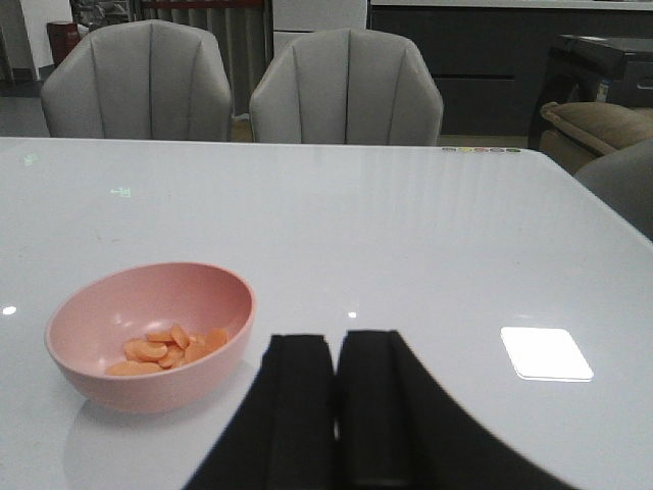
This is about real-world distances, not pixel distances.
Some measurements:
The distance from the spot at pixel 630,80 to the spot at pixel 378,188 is 51.2 inches.
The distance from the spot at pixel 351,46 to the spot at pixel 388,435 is 51.9 inches.
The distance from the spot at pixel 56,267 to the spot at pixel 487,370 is 16.4 inches.
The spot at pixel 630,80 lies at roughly 62.3 inches from the camera.
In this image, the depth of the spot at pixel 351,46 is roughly 51.1 inches.
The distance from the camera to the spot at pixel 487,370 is 15.1 inches.
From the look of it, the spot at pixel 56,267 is 20.0 inches from the camera.
